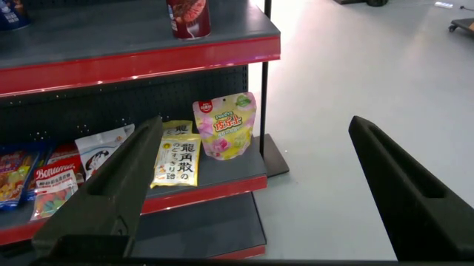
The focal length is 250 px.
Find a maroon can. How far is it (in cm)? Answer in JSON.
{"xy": [188, 11], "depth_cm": 36.5}
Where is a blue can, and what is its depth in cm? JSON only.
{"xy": [15, 21], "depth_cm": 46.5}
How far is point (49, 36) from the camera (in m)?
0.436
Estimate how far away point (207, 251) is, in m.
0.952
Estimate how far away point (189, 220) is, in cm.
103.7
